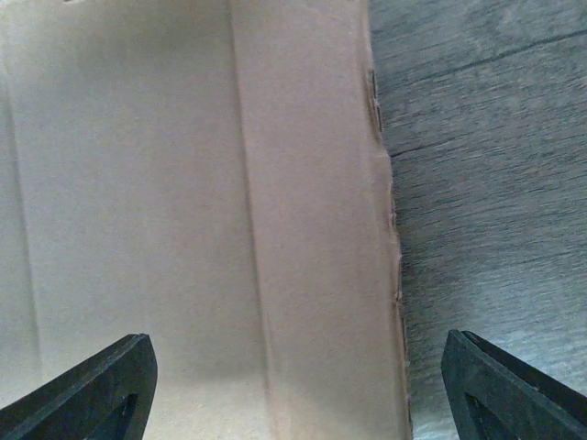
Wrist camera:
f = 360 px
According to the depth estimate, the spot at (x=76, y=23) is 12.8 cm from the camera.
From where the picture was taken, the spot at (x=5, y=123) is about 13.4 cm away.
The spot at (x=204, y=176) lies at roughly 12.2 cm from the camera.
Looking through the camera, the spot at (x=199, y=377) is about 12.5 cm away.
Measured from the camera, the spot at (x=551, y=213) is 10.5 cm away.
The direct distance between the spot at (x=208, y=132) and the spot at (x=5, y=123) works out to 8.2 cm.
